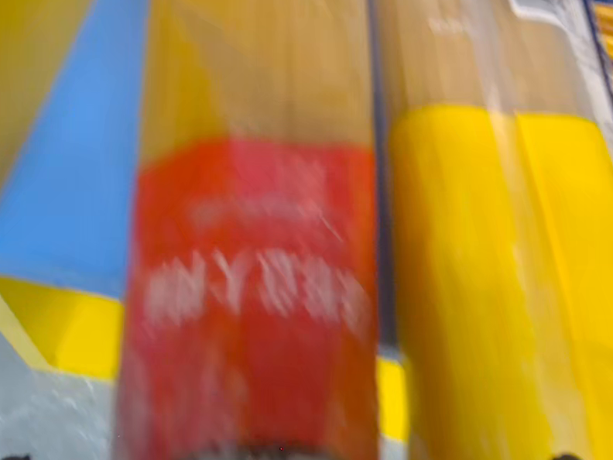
how far the spot at pixel (x=273, y=49) from the spot at pixel (x=154, y=425)
Use centimetres.
approximately 9.8 cm
The spot at pixel (x=501, y=331) from the spot at pixel (x=246, y=409), distance, in centimetres?
approximately 7.0 cm
is the spot at pixel (x=273, y=49) closer than 10 cm to the camera
True or false?
false
camera to the spot at pixel (x=501, y=331) distance pls
Use centimetres.
approximately 13.2 cm
Compute the depth of the spot at pixel (x=599, y=288) in camera coordinates. Use centimetres.
approximately 14.1 cm
Depth-wise, the spot at pixel (x=331, y=310) or the spot at pixel (x=500, y=351): which comes first?
the spot at pixel (x=331, y=310)
